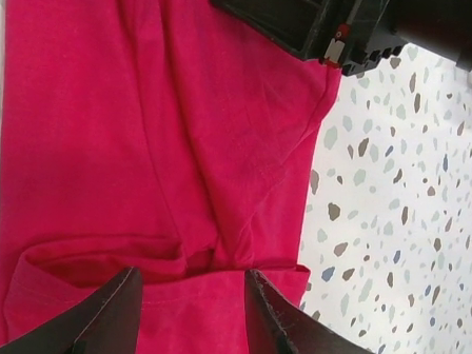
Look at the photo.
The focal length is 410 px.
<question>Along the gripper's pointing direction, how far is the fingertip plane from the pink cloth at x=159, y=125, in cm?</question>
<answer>11</answer>
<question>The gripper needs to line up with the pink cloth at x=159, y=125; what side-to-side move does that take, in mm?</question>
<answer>left 22</answer>
